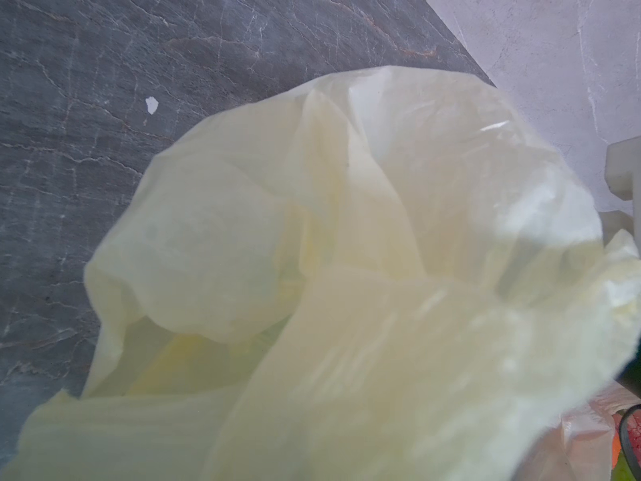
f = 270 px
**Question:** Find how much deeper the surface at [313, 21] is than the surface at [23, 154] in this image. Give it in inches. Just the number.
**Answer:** 4.1

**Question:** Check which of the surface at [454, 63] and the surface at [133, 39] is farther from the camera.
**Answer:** surface at [454, 63]

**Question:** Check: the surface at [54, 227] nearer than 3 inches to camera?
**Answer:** No.

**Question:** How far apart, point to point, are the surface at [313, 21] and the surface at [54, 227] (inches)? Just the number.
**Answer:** 9.5

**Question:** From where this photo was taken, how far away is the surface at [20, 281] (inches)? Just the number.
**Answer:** 5.1

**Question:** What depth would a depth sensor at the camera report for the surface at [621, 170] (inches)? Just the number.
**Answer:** 5.1

